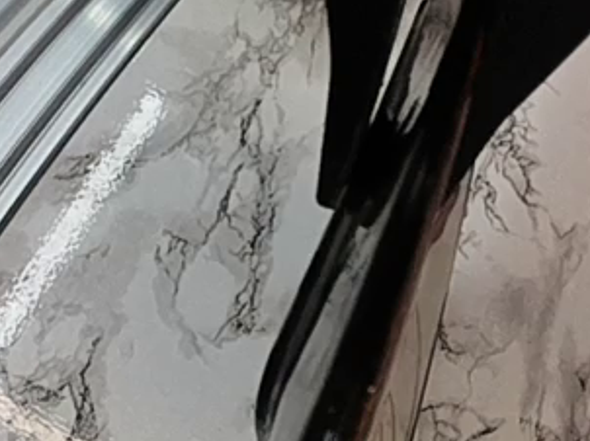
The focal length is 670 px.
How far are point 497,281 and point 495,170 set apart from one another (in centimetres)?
6.7

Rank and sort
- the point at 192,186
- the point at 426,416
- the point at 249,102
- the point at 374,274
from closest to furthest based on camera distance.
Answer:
the point at 374,274 → the point at 426,416 → the point at 192,186 → the point at 249,102

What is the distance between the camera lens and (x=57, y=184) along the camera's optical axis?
310 millimetres

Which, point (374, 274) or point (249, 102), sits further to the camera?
point (249, 102)

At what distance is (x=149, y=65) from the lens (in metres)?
0.35

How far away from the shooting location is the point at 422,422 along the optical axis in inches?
11.95

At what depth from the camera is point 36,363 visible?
275 millimetres

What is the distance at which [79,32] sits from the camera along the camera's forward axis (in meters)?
0.35

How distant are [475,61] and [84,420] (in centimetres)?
23.2

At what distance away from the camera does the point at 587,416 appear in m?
0.32

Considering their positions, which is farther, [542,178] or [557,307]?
[542,178]

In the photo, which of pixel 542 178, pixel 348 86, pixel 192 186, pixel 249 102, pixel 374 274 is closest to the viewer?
pixel 374 274

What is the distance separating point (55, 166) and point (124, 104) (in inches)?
1.94

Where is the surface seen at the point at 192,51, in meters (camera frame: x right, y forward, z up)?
(-0.056, 0.357, 0.092)

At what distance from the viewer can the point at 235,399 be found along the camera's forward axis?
0.29 meters

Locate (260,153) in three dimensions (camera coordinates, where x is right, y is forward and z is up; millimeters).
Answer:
(-17, 341, 34)

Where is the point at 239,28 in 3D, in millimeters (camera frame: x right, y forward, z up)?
(-31, 370, 109)

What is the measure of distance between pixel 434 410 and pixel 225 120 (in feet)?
0.59

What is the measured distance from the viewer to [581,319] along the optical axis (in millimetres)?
344

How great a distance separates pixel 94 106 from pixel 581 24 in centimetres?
27.6

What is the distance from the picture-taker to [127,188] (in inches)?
12.49

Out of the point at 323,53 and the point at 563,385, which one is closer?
the point at 563,385

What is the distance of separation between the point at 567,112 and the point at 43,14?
32.2 cm
